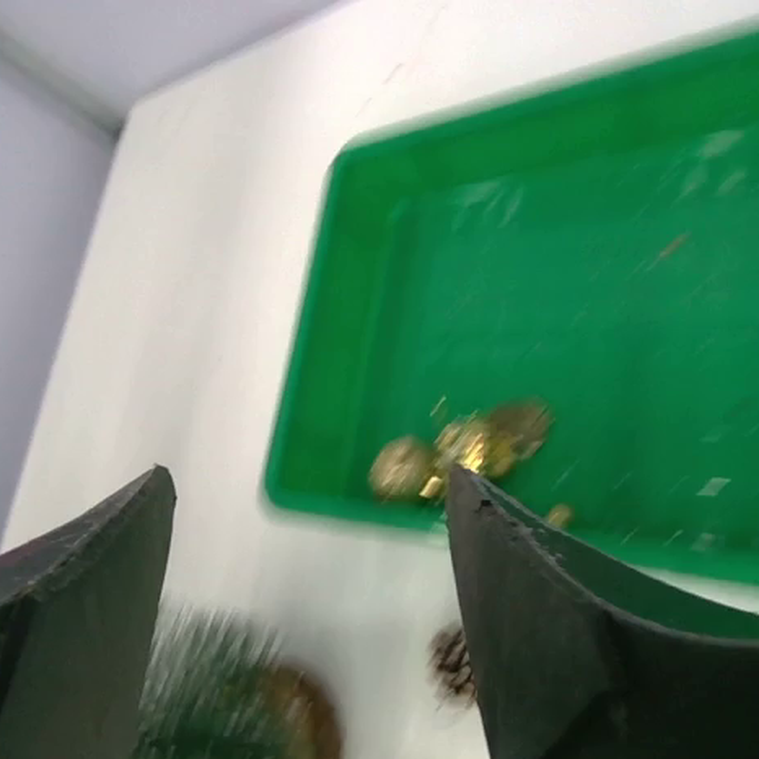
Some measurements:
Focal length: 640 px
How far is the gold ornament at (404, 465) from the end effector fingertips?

Estimated at 218 millimeters.

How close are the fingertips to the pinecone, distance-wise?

About 212 millimeters from the pinecone.

